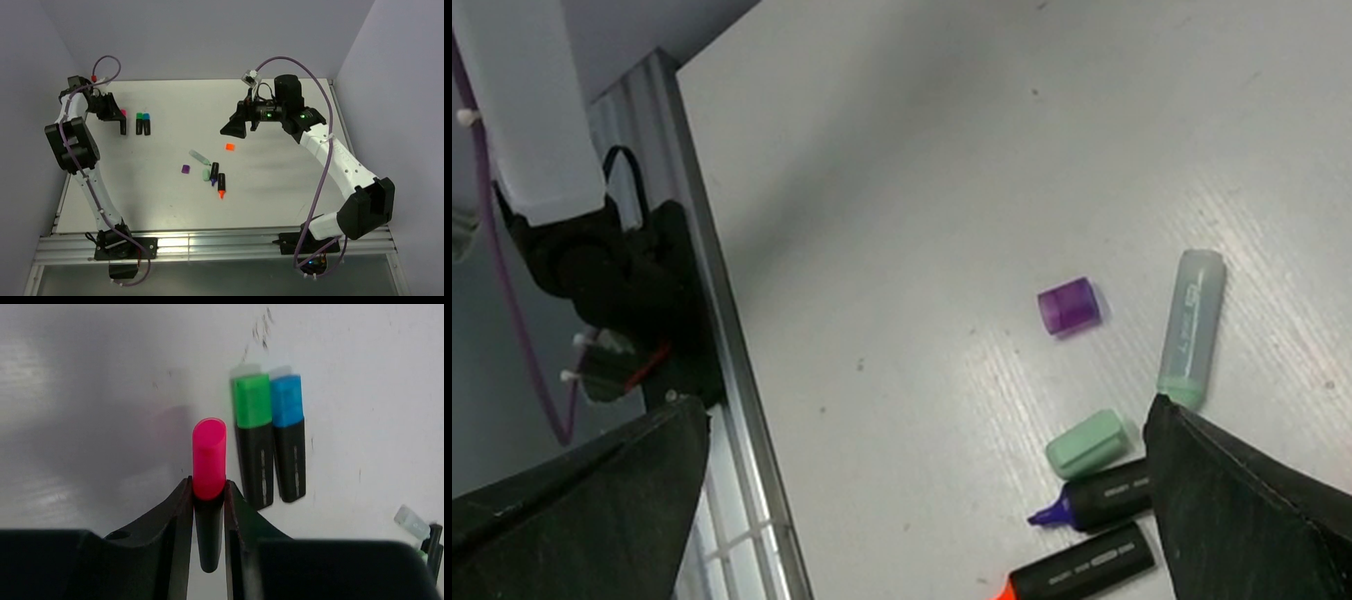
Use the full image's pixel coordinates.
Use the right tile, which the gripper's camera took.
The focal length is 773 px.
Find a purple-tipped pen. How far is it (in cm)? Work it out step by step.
Location: (1101, 496)
Edge pixels: (1082, 480), (1099, 530)
Apparent size = √((1099 − 1082)² + (530 − 480)²) = 53 px
True size ≈ 2.7 cm
Distance = focal length × true size / apparent size = 773 × 2.7 / 53 = 39.4 cm
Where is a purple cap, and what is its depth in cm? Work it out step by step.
Location: (1069, 309)
Edge pixels: (1043, 320), (1101, 296)
Apparent size = √((1101 − 1043)² + (320 − 296)²) = 63 px
True size ≈ 3.6 cm
Distance = focal length × true size / apparent size = 773 × 3.6 / 63 = 44.2 cm
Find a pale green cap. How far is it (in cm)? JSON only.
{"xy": [1088, 444], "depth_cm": 40.7}
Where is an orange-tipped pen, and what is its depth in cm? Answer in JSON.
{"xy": [1080, 576], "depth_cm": 38.9}
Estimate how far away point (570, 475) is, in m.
0.102
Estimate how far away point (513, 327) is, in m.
0.722
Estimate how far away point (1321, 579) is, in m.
0.079
